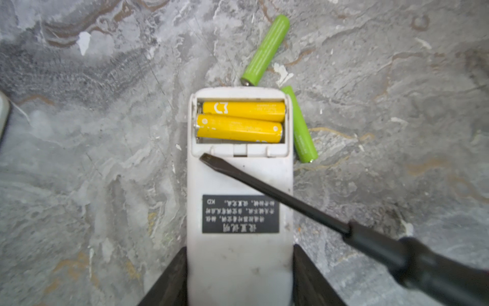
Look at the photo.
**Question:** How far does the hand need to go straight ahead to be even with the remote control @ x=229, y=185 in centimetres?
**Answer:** 0.6cm

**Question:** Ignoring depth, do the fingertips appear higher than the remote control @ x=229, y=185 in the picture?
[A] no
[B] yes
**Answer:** [A]

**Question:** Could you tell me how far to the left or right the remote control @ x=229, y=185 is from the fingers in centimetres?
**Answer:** 0.4cm to the left

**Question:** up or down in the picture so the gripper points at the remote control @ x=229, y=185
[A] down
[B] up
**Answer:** [B]

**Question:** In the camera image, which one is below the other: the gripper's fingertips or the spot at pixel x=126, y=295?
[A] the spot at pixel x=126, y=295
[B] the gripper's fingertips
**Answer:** [A]

